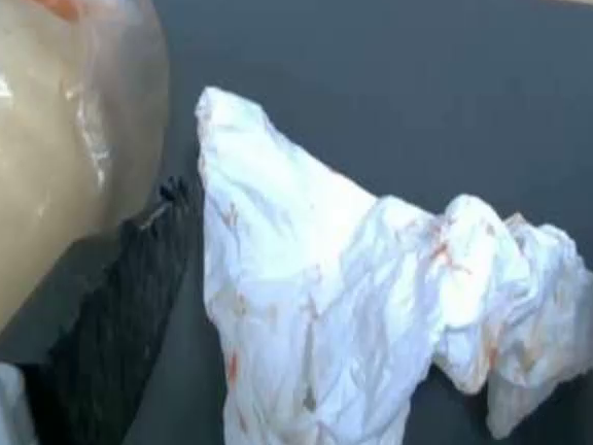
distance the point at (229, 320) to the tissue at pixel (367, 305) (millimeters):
31
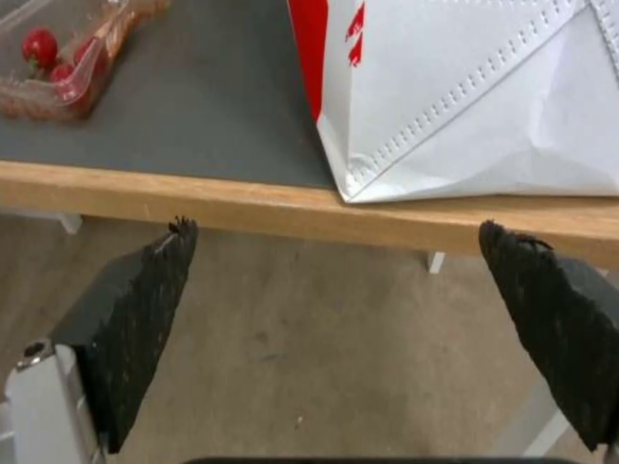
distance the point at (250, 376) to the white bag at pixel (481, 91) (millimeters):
919
